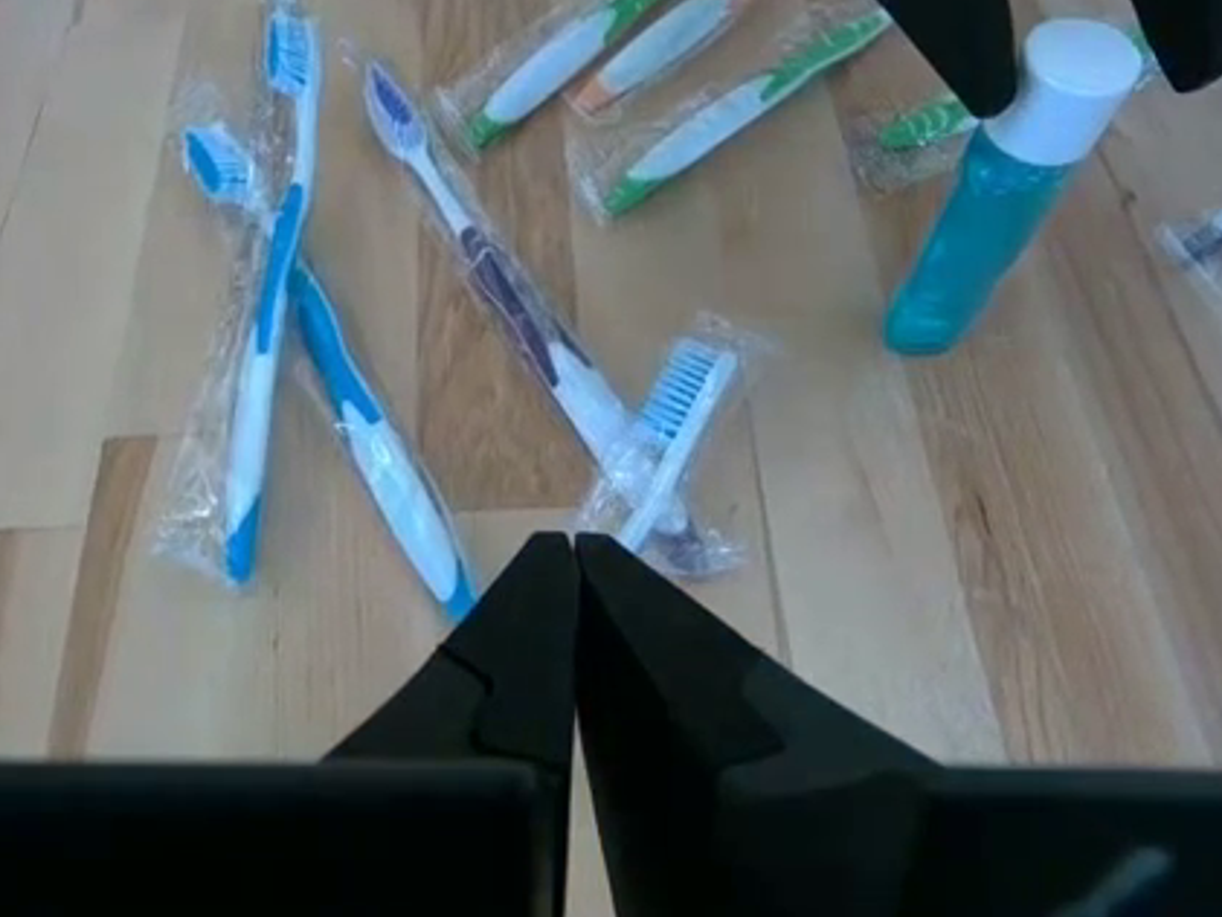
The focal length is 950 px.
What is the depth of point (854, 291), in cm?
27.0
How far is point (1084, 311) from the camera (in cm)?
26.2
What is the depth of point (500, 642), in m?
0.076
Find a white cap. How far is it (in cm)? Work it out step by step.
Position in the image: (1084, 68)
Edges: (1026, 73), (1112, 116)
Size in pixels = √((1112 − 1026)² + (116 − 73)²) = 96 px
True size ≈ 1.9 cm
Depth = focal length × true size ÷ size in pixels = 950 × 1.9 ÷ 96 = 18.8 cm
